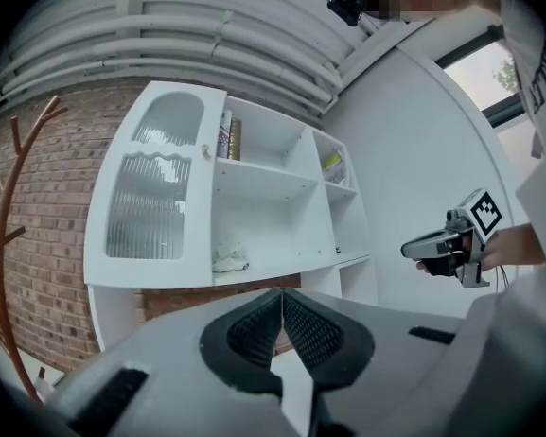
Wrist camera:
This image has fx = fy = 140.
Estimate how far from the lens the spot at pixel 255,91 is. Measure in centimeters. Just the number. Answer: 99.0
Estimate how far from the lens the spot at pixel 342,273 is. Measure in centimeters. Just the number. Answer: 72.9
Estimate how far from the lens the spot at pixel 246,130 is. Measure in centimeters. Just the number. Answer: 61.3
